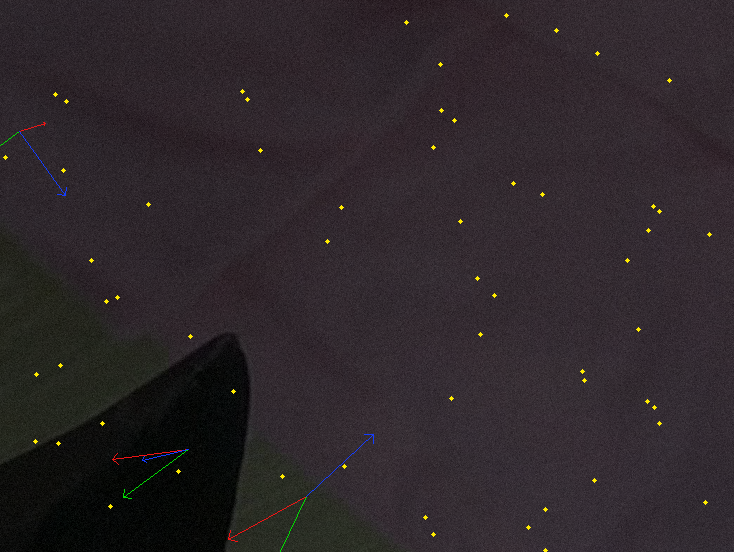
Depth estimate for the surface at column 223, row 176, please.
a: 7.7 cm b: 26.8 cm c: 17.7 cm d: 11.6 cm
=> b: 26.8 cm
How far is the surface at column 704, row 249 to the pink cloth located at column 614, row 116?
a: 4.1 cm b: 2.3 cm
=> a: 4.1 cm
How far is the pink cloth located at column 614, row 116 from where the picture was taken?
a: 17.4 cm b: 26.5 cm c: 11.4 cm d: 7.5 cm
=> b: 26.5 cm
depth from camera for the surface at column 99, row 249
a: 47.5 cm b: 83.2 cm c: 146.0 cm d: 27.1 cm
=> d: 27.1 cm
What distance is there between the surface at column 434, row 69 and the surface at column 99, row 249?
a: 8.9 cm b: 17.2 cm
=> a: 8.9 cm
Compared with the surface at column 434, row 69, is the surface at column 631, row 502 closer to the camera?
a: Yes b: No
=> b: No
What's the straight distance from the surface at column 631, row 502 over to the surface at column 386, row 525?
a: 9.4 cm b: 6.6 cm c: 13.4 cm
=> b: 6.6 cm
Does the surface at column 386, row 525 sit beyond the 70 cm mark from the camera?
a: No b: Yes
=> a: No
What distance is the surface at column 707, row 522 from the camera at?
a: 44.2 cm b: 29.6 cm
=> b: 29.6 cm
